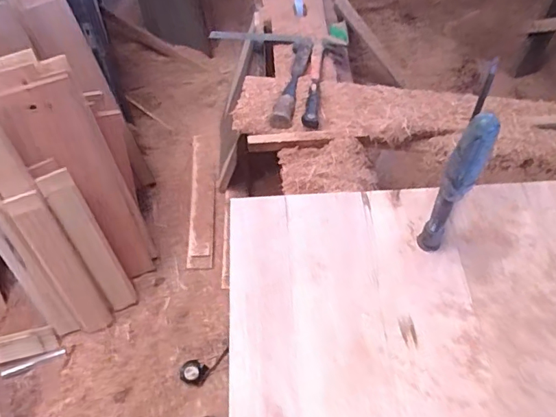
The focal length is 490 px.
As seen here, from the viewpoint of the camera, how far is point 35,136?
4.333 ft

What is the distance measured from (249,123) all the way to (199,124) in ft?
3.332

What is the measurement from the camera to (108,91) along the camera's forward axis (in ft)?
4.713

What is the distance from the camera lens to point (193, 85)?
2.001 metres

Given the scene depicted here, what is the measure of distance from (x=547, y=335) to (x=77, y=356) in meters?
1.301

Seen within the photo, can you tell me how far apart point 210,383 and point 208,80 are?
3.865 feet

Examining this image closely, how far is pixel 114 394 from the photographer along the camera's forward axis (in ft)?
4.600

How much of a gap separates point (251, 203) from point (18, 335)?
113.8cm

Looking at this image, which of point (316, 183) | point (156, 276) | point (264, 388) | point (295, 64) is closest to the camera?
point (264, 388)

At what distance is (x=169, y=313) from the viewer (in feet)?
5.017

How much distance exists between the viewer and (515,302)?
599 mm

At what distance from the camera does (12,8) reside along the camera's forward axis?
51.90 inches

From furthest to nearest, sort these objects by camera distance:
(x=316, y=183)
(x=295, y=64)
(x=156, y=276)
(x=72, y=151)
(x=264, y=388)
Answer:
(x=156, y=276), (x=72, y=151), (x=295, y=64), (x=316, y=183), (x=264, y=388)

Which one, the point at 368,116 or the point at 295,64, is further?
the point at 295,64

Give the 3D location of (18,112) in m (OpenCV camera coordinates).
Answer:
(-0.650, -0.241, 1.237)

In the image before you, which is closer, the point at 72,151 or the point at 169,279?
the point at 72,151

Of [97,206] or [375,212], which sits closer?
[375,212]

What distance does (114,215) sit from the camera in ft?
5.132

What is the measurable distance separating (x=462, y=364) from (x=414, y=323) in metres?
0.068

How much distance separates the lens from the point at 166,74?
6.533 feet

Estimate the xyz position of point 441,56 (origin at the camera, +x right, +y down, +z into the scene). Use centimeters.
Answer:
(59.4, -55.3, 179.9)

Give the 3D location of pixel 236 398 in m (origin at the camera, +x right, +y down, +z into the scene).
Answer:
(-0.045, 0.208, 0.543)

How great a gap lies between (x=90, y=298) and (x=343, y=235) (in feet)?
3.468
